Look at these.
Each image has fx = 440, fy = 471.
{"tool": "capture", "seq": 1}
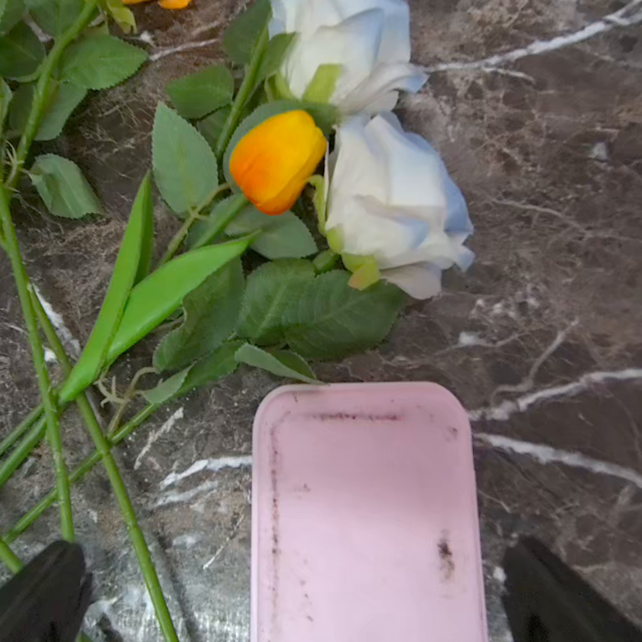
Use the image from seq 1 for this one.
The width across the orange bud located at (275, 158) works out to 3 cm.
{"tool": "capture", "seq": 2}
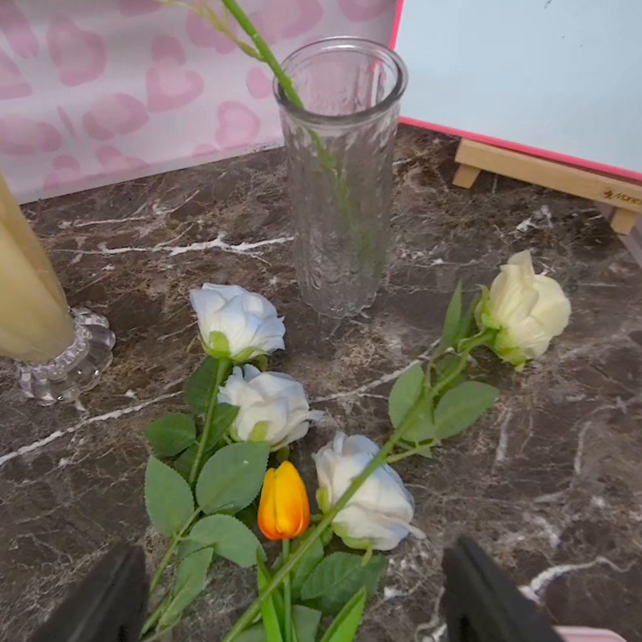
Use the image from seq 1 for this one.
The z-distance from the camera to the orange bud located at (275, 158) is 19 cm.
